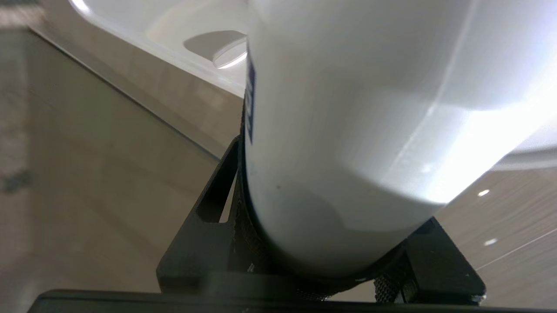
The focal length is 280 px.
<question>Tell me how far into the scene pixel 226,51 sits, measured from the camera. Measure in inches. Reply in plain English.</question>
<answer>Measured from the camera, pixel 226,51 is 9.1 inches away.</answer>
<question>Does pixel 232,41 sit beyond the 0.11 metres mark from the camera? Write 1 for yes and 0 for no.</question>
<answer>1</answer>
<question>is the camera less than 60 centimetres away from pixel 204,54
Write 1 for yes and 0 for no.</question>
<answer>1</answer>
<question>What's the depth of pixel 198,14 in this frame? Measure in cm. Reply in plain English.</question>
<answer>In this image, the depth of pixel 198,14 is roughly 21.8 centimetres.</answer>
